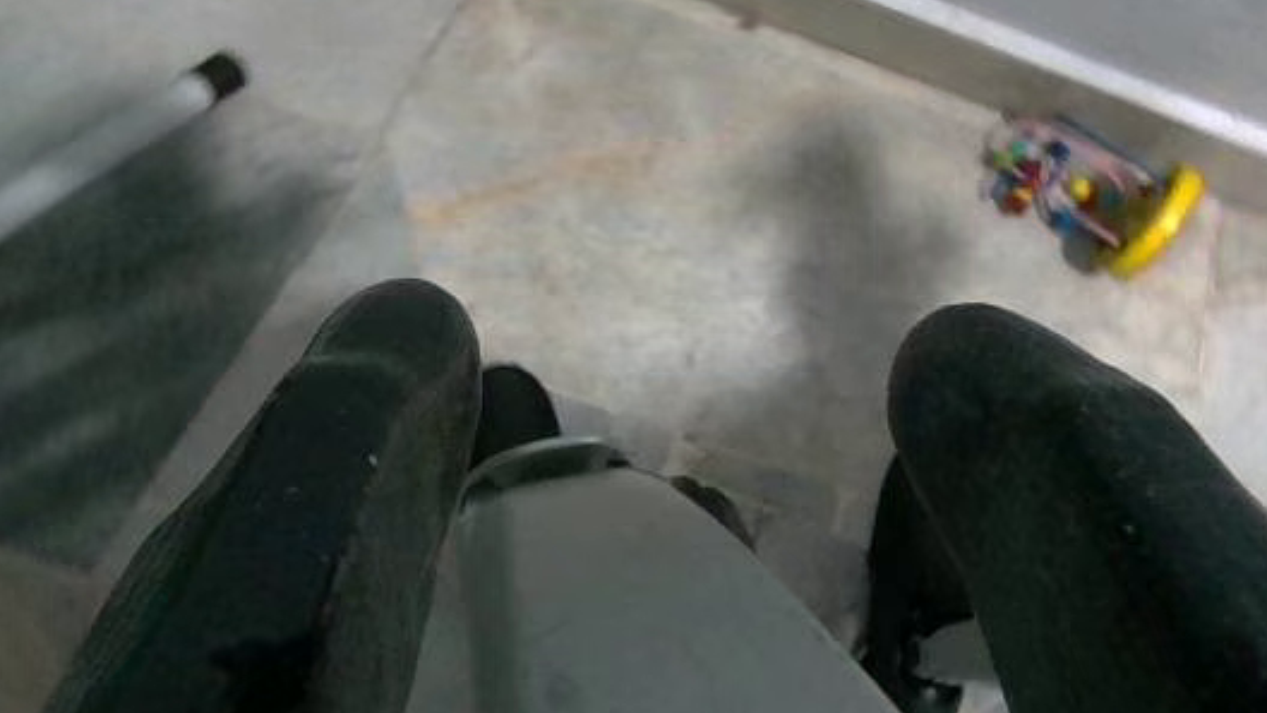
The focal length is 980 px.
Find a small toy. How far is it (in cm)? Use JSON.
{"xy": [1114, 210], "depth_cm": 67.1}
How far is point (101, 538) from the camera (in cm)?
59.3
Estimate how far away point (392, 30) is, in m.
0.66
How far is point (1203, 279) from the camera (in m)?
0.71
